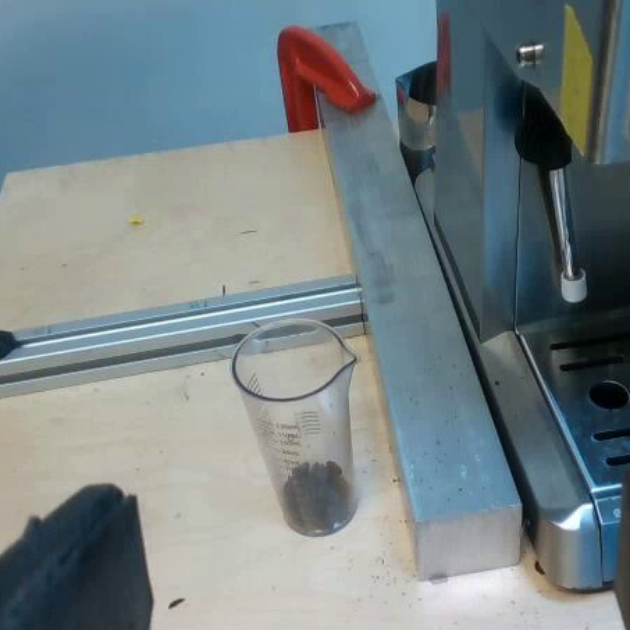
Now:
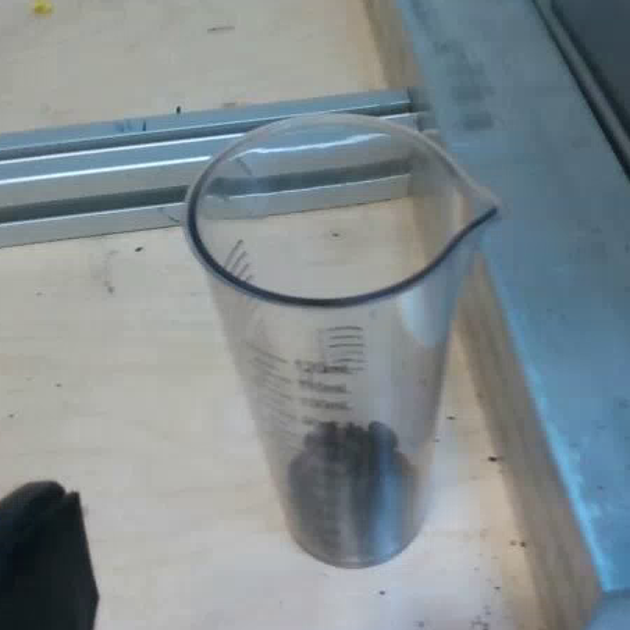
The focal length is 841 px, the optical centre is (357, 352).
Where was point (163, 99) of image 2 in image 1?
[214, 280]
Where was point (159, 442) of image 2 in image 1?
[216, 479]
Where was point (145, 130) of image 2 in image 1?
[206, 306]
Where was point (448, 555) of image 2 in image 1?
[367, 529]
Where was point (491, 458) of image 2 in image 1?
[394, 480]
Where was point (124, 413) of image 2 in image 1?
[197, 464]
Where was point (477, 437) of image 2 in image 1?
[388, 469]
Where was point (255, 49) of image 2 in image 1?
[269, 245]
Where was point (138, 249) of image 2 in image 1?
[202, 374]
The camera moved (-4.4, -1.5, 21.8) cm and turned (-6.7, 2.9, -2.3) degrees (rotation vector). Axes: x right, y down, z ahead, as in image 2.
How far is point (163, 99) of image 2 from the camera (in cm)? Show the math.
Same point in image 1: (214, 280)
Lens distortion: small
Without the rotation = (214, 280) rotated by (6.7, -2.9, 2.3) degrees = (172, 171)
Parallax in y = 171 − 99 = 72 px
Pixels from centre = 171 − 352 = -181 px
Depth = (focal length × move down − pixels from centre × move ahead) ÷ parallax = (841 × (-1.5) − (-181) × 21.8) ÷ 72 = (-1261.5 − (-3945.8)) ÷ 72 = 2684.3 ÷ 72 = 37.3 cm
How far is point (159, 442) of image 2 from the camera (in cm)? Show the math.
Same point in image 1: (216, 479)
Lens distortion: small
Without the rotation = (216, 479) rotated by (6.7, -2.9, 2.3) degrees = (170, 374)
Parallax in y = 374 − 442 = -68 px
Pixels from centre = 374 − 352 = 22 px
Depth = (focal length × move down − pixels from centre × move ahead) ÷ parallax = (841 × (-1.5) − 22 × 21.8) ÷ (-68) = (-1261.5 − 479.6) ÷ (-68) = -1741.1 ÷ (-68) = 25.6 cm
